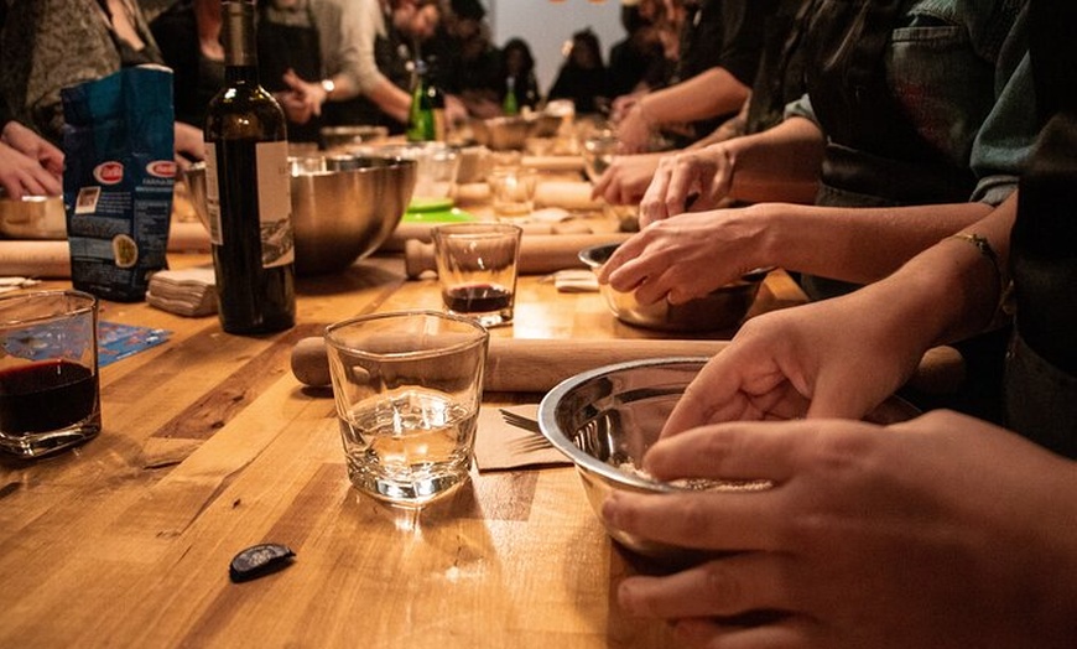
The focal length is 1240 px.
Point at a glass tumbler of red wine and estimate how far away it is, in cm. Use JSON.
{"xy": [478, 269], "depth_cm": 102.9}
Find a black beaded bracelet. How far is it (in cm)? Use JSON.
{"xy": [997, 268], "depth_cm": 75.2}
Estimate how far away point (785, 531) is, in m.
0.514
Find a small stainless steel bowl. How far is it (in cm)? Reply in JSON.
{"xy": [631, 427], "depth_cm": 70.6}
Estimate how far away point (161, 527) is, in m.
0.654
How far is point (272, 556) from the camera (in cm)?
61.8
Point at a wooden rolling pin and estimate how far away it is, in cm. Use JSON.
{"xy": [588, 357], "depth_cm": 80.9}
